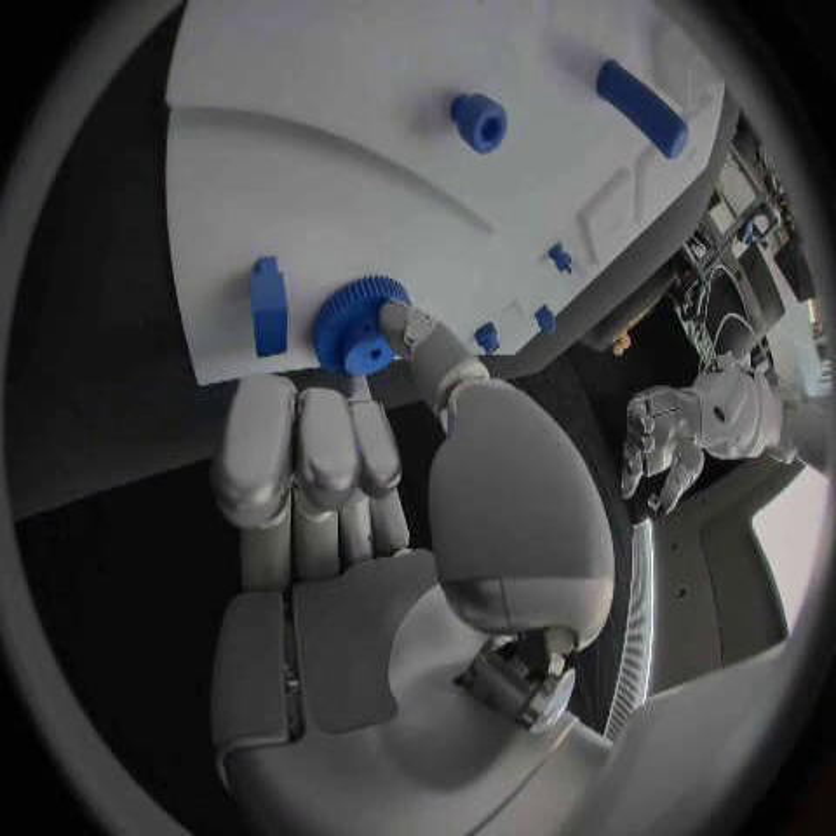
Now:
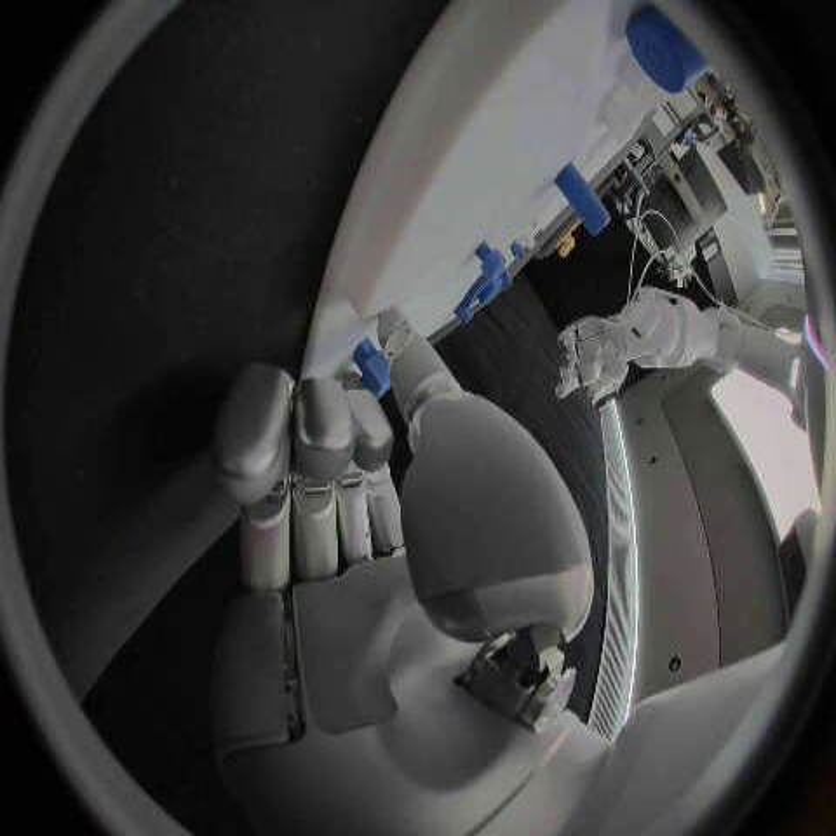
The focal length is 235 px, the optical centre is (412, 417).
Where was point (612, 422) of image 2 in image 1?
[644, 543]
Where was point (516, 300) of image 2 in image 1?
[564, 393]
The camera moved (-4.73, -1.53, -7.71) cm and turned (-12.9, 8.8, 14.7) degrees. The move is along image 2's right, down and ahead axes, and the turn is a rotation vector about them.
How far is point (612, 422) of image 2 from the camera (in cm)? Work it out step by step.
Same point in image 1: (644, 543)
Lens distortion: too large to triangulate
Estimated depth ≈ 208.2 cm
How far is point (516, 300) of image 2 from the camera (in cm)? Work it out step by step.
Same point in image 1: (564, 393)
Lens distortion: too large to triangulate
Estimated depth ≈ 184.0 cm
